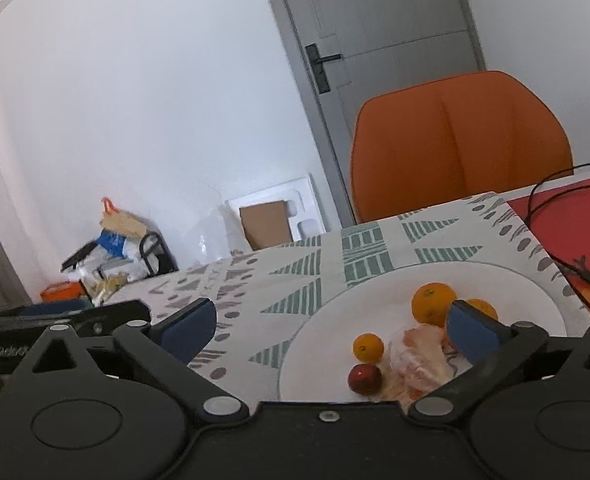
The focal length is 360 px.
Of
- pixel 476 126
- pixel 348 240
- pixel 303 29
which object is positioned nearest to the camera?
pixel 348 240

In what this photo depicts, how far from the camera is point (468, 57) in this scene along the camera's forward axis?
1.37m

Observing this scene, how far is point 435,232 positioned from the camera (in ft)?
1.38

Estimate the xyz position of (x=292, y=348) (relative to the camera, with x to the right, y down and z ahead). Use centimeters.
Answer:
(-0.3, 8.6, 27.7)

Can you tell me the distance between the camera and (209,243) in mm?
1725

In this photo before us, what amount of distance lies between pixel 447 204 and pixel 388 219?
0.09 m

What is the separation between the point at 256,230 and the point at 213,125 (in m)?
0.56

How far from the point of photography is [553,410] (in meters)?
0.05

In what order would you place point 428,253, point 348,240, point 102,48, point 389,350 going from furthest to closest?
point 102,48 > point 348,240 > point 428,253 > point 389,350

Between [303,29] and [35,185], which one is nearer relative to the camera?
[303,29]

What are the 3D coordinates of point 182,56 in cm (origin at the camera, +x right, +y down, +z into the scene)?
(-57.3, -88.5, 156.1)

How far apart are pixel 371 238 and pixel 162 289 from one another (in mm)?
346

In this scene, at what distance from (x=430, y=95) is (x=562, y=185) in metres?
0.38

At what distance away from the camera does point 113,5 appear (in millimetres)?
1465

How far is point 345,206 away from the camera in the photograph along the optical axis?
1759 millimetres

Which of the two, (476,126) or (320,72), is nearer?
(476,126)

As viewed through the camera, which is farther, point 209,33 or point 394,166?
point 209,33

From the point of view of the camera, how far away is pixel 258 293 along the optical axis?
447 mm

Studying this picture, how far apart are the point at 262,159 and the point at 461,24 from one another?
1159mm

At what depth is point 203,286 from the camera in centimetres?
52.3

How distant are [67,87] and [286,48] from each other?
4.406ft

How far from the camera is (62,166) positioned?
1.90 m

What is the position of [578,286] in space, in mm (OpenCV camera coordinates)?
(251, 47, 249)
